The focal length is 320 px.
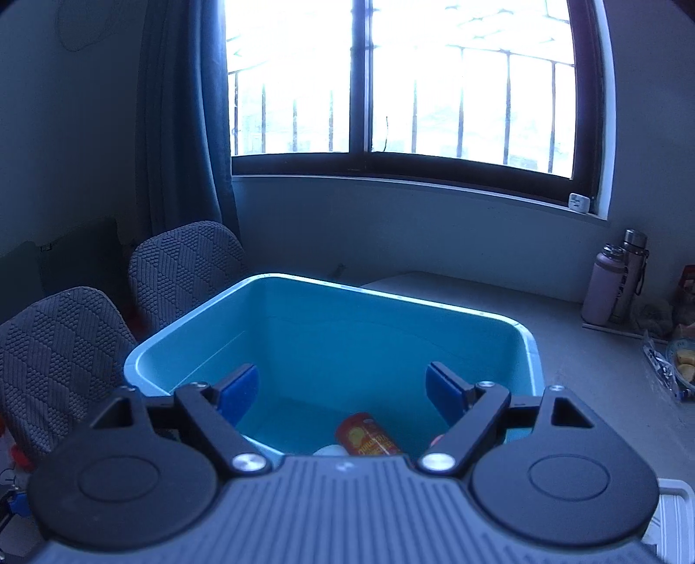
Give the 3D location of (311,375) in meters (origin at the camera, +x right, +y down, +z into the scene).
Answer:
(-0.042, 0.103, 0.400)

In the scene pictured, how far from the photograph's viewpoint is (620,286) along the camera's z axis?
1.917ft

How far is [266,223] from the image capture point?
1.054 m

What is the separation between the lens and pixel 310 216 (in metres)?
0.978

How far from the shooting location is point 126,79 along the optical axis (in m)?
0.942

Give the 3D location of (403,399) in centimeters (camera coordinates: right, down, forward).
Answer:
(6.9, 12.5, 36.2)

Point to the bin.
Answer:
[348, 321]

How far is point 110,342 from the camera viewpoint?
0.584 m

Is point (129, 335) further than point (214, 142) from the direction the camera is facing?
No

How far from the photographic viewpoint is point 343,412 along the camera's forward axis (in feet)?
1.324

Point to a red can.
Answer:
(367,438)

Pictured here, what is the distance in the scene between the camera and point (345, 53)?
86.4 cm

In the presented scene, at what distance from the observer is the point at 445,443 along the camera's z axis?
0.202ft

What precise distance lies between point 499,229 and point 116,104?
5.140 feet

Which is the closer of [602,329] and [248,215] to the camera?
[602,329]

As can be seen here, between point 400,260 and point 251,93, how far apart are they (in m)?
0.888

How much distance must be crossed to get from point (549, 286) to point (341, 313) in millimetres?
674

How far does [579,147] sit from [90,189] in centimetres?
182.3

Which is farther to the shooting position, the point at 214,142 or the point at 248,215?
the point at 248,215
